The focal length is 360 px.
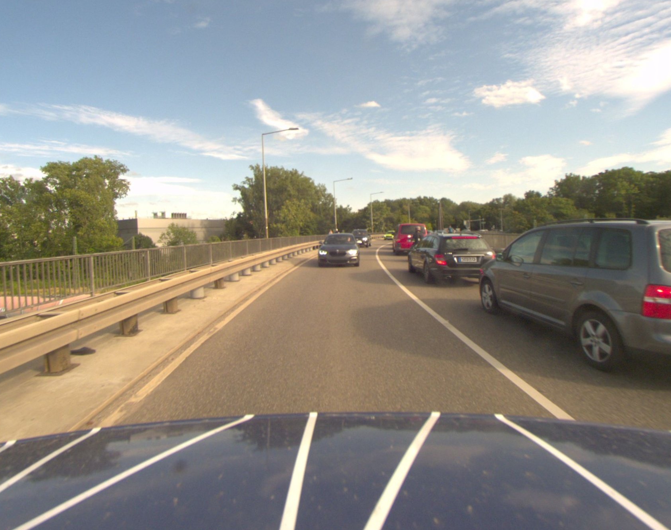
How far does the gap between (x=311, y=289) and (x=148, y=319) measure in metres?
5.54

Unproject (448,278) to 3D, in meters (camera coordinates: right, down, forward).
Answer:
(2.85, 0.33, 9.52)

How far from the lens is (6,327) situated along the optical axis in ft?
19.9

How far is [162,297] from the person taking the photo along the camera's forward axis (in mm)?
5330

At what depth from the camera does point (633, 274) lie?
367 centimetres

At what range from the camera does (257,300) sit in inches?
336

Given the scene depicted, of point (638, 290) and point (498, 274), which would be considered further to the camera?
point (498, 274)

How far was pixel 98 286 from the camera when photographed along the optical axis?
8.30 metres

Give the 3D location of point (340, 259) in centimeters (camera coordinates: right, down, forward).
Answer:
(15, -26, 1601)

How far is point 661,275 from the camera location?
3.47 meters

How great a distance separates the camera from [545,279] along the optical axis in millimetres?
4931

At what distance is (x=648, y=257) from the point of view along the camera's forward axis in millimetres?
3635

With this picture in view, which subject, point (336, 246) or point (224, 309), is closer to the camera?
point (224, 309)

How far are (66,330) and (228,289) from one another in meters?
6.20

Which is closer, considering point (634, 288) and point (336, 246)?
point (634, 288)

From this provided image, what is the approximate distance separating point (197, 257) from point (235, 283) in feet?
15.8

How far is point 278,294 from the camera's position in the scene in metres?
9.33

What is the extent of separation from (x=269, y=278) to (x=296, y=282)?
973 mm

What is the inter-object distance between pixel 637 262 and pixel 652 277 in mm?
195

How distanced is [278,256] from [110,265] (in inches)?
281

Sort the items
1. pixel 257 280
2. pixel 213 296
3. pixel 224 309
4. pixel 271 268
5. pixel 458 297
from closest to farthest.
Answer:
pixel 224 309 → pixel 213 296 → pixel 458 297 → pixel 257 280 → pixel 271 268

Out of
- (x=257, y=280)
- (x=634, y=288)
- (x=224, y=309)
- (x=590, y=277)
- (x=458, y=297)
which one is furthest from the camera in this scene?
(x=257, y=280)

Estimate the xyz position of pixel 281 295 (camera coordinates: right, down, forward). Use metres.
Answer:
(-1.42, 0.77, 9.24)
